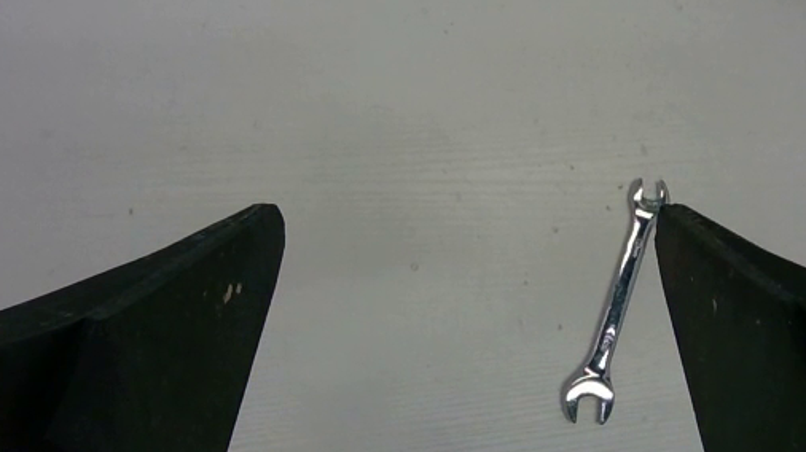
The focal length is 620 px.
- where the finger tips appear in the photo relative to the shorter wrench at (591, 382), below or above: above
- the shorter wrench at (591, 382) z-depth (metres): 0.351
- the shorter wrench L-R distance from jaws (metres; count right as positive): 0.063
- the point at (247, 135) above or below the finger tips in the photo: above
